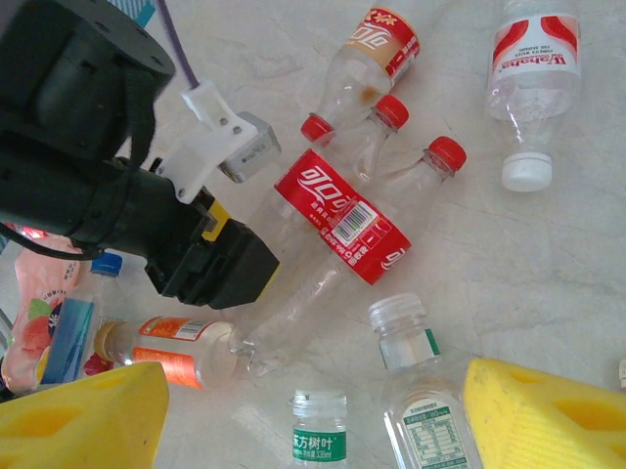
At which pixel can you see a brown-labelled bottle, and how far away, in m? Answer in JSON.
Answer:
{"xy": [377, 44], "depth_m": 0.333}

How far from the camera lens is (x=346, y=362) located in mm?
323

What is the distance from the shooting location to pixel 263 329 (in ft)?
1.188

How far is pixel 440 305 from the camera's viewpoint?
1.008ft

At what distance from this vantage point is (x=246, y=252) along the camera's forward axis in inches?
10.05

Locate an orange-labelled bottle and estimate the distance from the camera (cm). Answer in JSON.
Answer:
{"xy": [166, 354], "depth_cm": 32.4}

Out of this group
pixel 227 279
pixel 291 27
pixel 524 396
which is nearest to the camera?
pixel 524 396

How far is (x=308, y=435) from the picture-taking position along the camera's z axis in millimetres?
273

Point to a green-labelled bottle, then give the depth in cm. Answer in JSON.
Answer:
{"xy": [318, 440], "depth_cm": 27.0}

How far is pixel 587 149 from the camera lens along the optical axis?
0.973 feet

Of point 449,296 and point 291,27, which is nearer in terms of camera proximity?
point 449,296

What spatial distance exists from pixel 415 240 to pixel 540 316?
0.351ft

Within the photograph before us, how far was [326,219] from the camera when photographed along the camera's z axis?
0.328 metres

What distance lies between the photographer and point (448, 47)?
1.221 feet

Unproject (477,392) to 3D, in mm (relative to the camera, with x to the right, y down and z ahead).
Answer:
(39, 36, 87)

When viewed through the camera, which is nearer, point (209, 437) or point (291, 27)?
point (209, 437)

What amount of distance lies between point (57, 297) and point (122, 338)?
132 mm

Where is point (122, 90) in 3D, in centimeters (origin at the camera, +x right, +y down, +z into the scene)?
(-8.6, -6.7, 17.6)

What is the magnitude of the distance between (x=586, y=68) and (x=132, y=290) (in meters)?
0.495

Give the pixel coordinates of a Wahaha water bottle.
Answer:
(533,59)

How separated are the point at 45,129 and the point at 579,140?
1.177ft
